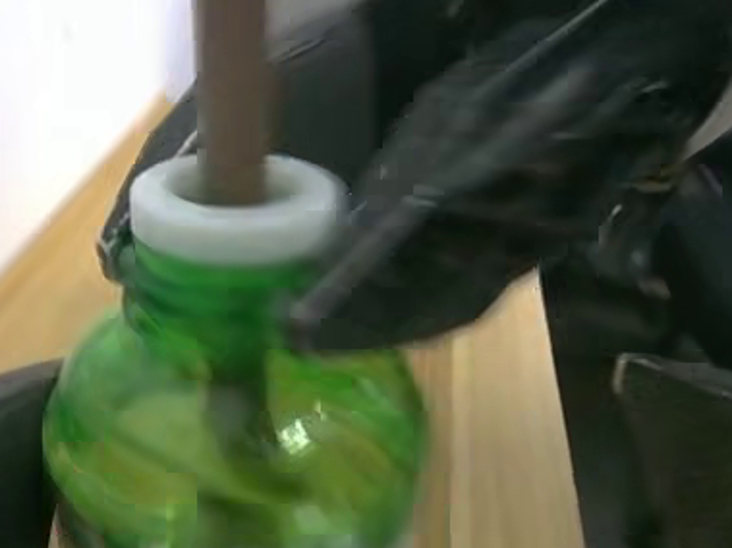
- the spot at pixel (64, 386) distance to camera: 7.9 cm.
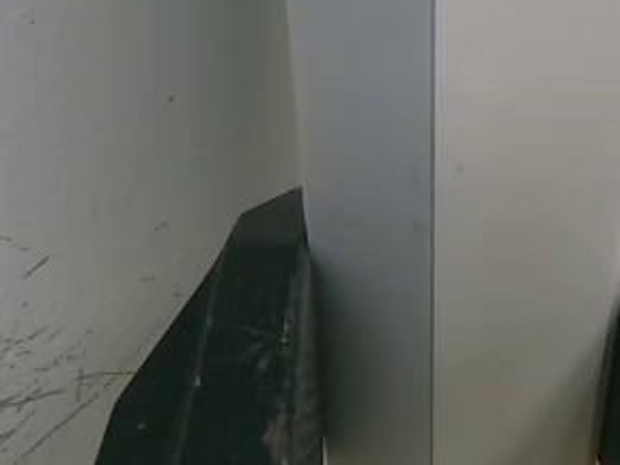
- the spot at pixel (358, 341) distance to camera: 7.7 cm.
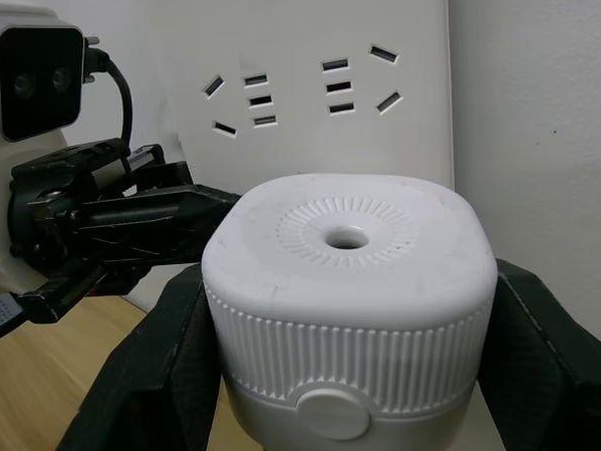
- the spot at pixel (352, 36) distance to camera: 10.3 cm.
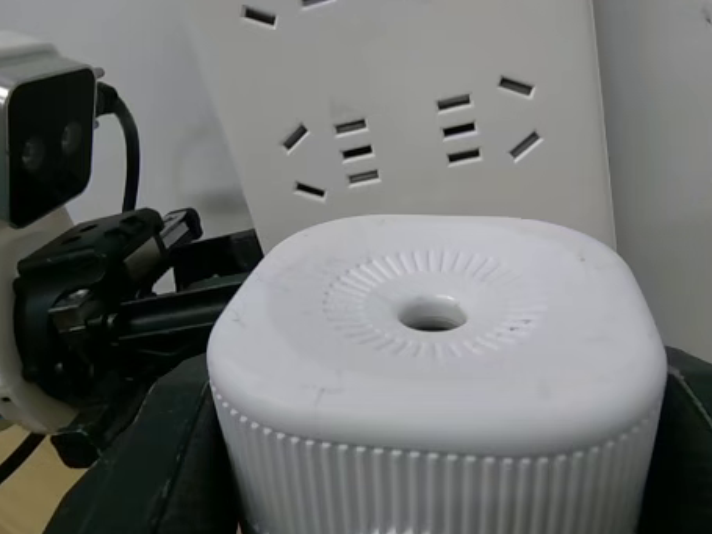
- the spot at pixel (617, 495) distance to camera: 6.5 cm.
